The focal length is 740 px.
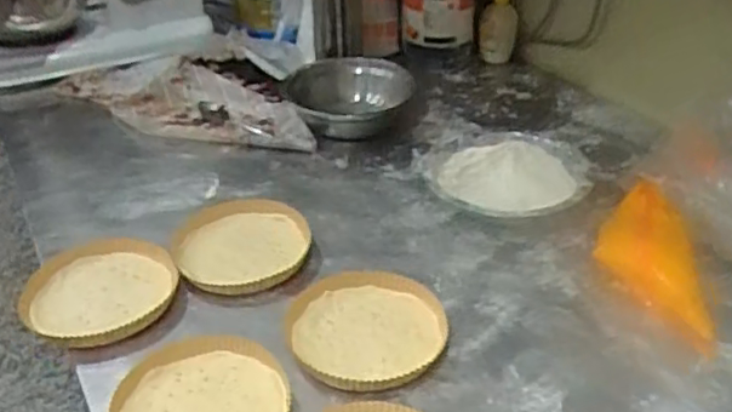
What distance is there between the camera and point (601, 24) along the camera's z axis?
1.165m

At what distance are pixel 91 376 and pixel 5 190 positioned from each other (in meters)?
2.003

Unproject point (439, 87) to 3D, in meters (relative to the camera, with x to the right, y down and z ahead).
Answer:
(0.112, -0.180, 1.137)

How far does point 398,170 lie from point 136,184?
339mm

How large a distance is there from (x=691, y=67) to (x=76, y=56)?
1008 mm

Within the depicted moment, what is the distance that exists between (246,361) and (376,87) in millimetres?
565

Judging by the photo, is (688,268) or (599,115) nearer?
(688,268)

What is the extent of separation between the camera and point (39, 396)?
5.727ft

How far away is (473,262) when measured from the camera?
2.662 ft

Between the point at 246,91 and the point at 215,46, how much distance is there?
0.143 meters

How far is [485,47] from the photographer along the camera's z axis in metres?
1.191

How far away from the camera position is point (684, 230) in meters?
0.789

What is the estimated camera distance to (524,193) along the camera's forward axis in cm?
96.9

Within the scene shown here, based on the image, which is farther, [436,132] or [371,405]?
[436,132]

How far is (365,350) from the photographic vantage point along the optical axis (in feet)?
2.292

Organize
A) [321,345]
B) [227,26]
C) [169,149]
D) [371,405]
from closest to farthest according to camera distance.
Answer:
[371,405], [321,345], [169,149], [227,26]

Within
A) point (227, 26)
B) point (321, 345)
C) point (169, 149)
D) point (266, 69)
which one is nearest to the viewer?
point (321, 345)

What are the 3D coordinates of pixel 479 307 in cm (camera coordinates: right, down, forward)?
(11.4, 10.2, 75.1)

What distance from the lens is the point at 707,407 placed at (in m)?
0.635

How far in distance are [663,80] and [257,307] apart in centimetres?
81.7

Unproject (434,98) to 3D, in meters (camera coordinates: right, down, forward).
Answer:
(0.104, -0.163, 1.135)

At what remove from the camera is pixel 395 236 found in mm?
847

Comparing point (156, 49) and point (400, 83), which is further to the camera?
point (156, 49)
